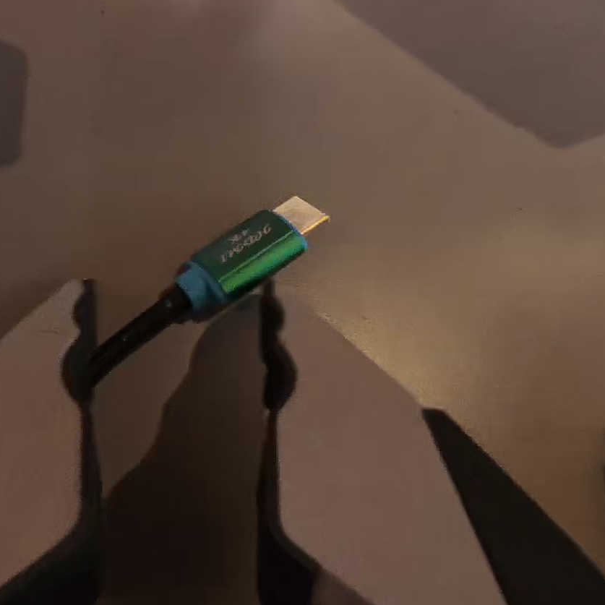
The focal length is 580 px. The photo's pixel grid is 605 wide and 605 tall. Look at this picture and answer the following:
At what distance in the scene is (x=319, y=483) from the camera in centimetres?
8.0

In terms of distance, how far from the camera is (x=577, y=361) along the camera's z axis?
183mm

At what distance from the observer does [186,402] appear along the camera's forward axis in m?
0.146

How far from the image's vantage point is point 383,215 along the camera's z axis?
7.07 inches

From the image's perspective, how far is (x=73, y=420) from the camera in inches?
3.30

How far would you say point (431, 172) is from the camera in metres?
0.189

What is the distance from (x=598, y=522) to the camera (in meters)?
0.170

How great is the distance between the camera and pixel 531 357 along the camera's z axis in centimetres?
18.0

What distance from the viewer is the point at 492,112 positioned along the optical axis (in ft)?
0.664
